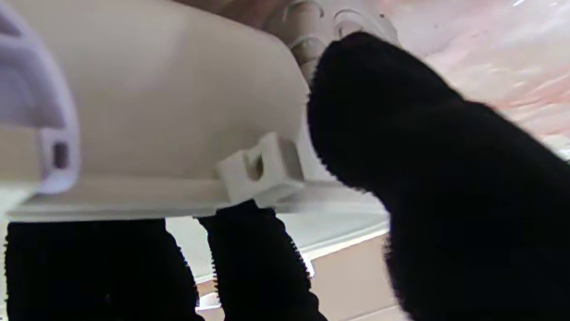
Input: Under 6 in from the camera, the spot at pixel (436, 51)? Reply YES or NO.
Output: NO.
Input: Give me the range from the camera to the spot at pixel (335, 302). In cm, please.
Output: Approximately 49.8 cm.
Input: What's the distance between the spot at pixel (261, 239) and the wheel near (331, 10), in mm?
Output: ~70 mm
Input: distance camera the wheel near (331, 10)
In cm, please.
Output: Looks like 14.5 cm.
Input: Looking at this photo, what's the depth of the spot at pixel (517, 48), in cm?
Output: It's roughly 23.8 cm from the lens.
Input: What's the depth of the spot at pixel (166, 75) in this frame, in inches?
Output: It's about 4.0 in away.
